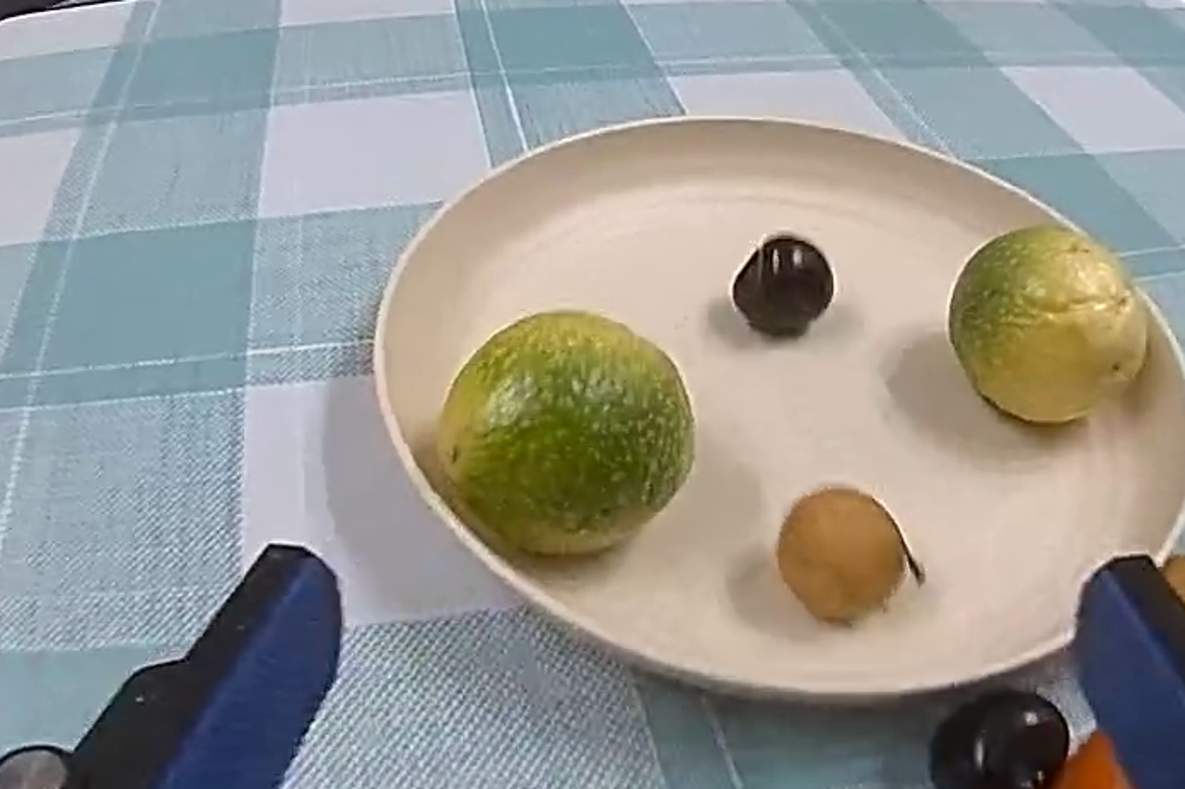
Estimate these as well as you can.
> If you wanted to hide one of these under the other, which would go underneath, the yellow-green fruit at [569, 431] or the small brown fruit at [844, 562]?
the small brown fruit
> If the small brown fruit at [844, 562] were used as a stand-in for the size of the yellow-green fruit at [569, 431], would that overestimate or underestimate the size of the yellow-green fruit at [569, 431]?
underestimate
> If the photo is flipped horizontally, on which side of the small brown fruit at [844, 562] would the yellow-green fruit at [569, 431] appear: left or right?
right
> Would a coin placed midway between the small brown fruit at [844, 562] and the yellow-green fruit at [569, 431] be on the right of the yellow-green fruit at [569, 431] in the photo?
yes
